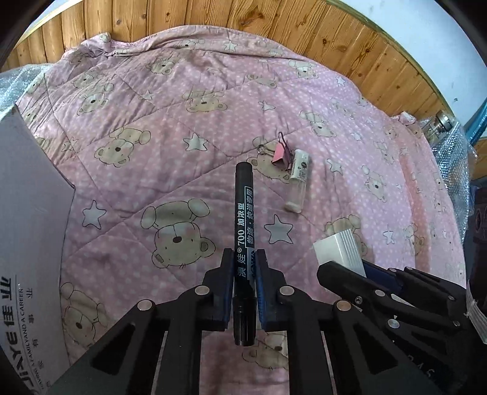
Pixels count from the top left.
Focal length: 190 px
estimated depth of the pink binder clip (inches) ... 8
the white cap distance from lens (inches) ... 4
